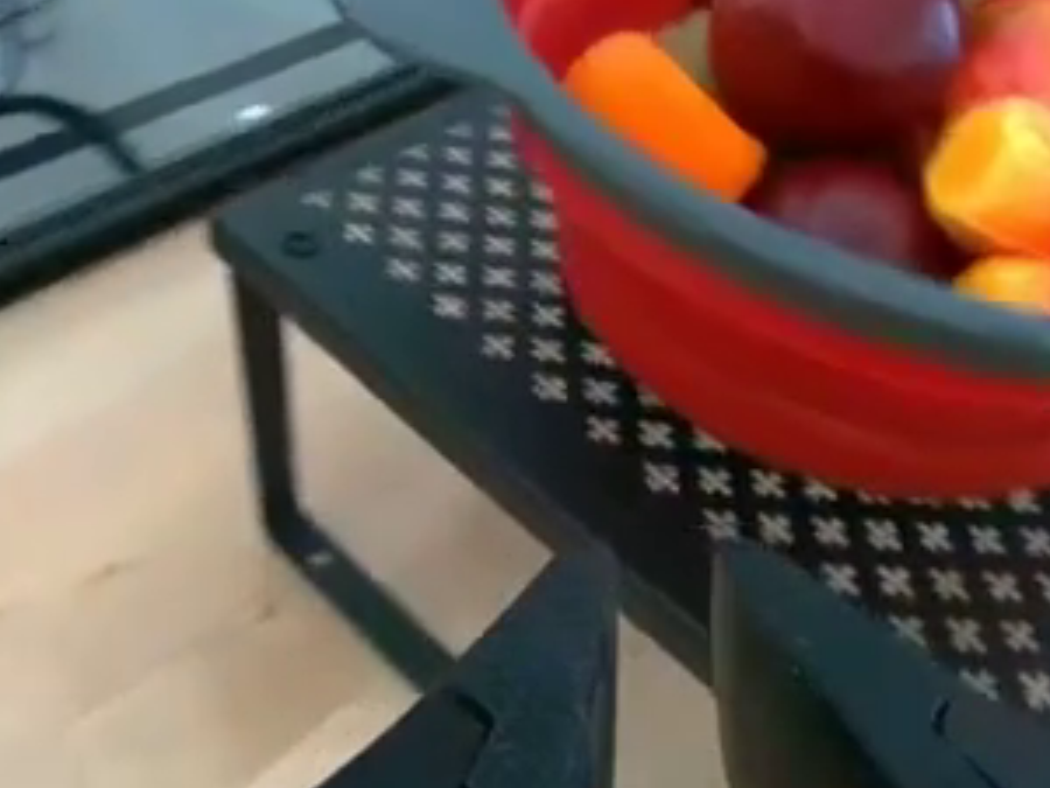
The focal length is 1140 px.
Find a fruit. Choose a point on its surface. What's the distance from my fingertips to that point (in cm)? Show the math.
Where the fingertips would meet: at (652, 582), depth ≈ 11.0 cm
Fruit: at (838, 1), depth ≈ 19.8 cm
Forward = object depth - fingertip depth = 19.8 - 11.0 = 8.8 cm
Right of the fingertips ≈ 4.1 cm
Down from the fingertips ≈ -8.6 cm
Total distance = √(forward² + right² + down²) = √(8.8² + 4.1² + (-8.6)²) = 13.0 cm
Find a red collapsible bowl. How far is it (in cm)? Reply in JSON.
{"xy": [953, 401], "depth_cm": 17.4}
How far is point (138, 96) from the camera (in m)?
1.89
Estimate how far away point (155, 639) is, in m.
0.34
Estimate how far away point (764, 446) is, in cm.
21.3
